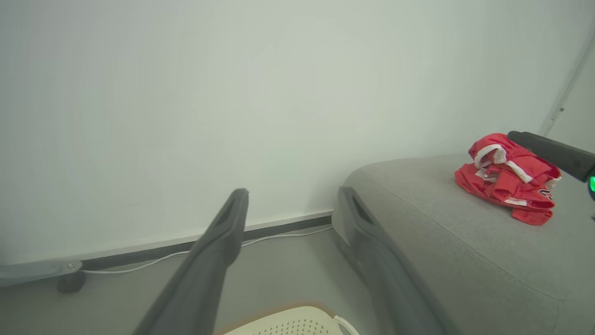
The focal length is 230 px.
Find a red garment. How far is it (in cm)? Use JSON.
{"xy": [509, 177], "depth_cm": 48.1}
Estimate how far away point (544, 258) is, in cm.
39.5
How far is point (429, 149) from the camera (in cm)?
102.4
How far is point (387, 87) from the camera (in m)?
0.758
